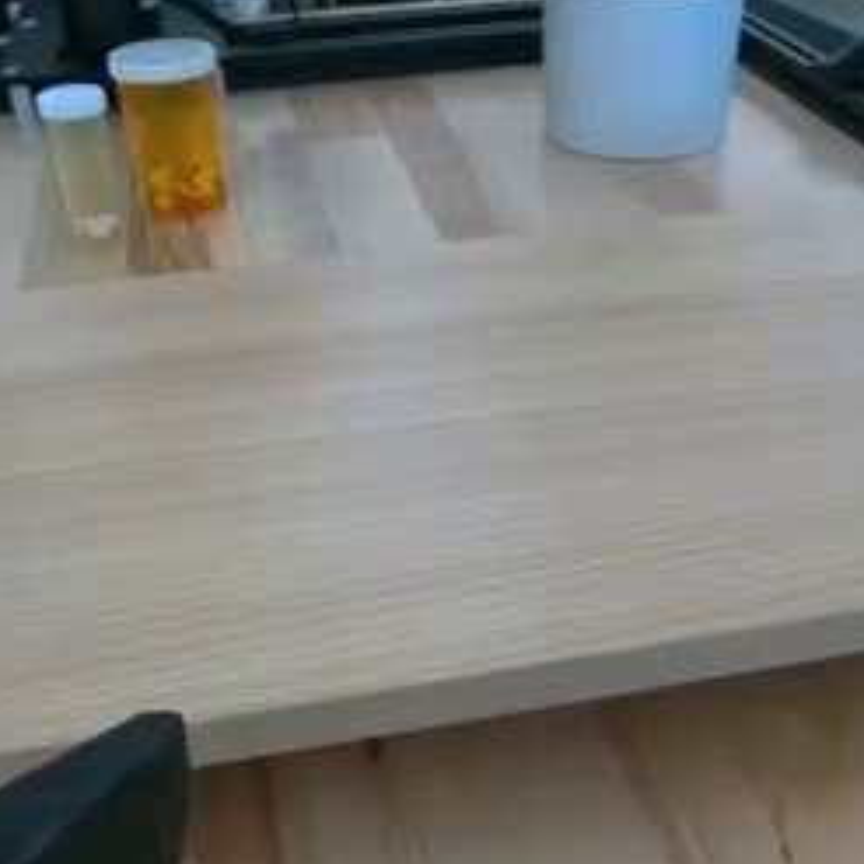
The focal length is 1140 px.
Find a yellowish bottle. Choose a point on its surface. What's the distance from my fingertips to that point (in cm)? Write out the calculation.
Where the fingertips would meet: at (553, 757), depth ≈ 10.9 cm
Yellowish bottle: at (166, 75), depth ≈ 50.5 cm
Ahead = object depth − fingertip depth = 50.5 − 10.9 = 39.6 cm
Right of the fingertips ≈ -13.5 cm
Down from the fingertips ≈ -23.8 cm
Distance = √(ahead² + right² + down²) = √(39.6² + (-13.5)² + (-23.8)²) = 48.1 cm
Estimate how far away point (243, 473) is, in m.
0.284
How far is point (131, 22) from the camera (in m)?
0.626
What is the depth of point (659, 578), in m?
0.252
